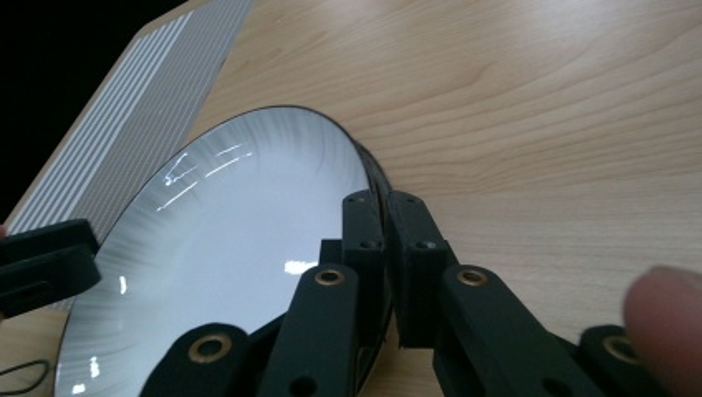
Prompt: Distance from pixel (68, 177) to pixel (164, 50)? Use cm.
Response: The distance is about 21.6 centimeters.

Prompt: In this picture, how far from the camera is pixel (202, 108)? Use cm.
Response: It's roughly 35.4 centimeters from the lens.

Prompt: Give me the range from the camera to pixel (68, 177). Use cm.
Response: Close to 43.8 centimeters.

Prompt: Tell me how far into the scene pixel (164, 50) sits, measured from the camera. Use cm.
Response: Pixel (164, 50) sits about 51.2 centimeters away.

